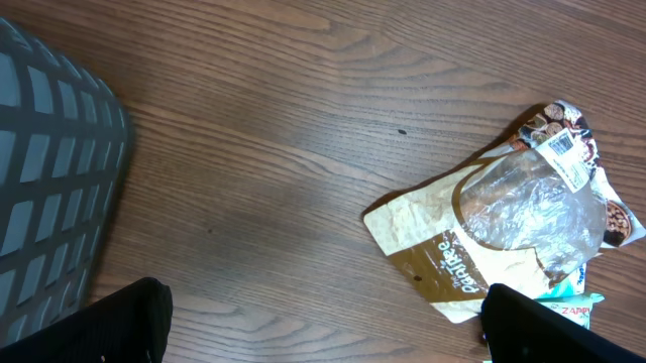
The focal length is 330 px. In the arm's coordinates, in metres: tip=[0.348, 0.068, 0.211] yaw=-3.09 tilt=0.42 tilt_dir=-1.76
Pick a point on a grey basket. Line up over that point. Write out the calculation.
Grey basket: at (66, 129)
Going straight down, the gripper lands at: (299, 205)
Error right in the picture ~ -0.135 m
Error up in the picture ~ 0.058 m
Picture right, in the arm's axes = (cos(yaw), sin(yaw)) = (cos(-3.09), sin(-3.09)) = (-0.999, -0.052)
Picture up, in the arm's axes = (-sin(yaw), cos(yaw)) = (0.052, -0.999)
Move = error right * picture right + error up * picture up = -0.135 * (-0.999, -0.052) + 0.058 * (0.052, -0.999) = (0.138, -0.051) m
Target = tip + move = (0.348, 0.068) + (0.138, -0.051) = (0.486, 0.017) m
Length of the move = sqrt(0.138**2 + (-0.051)**2) = 0.147 m
Lined up to begin with (within 0.02 m)? 0.147 >= 0.02, so no
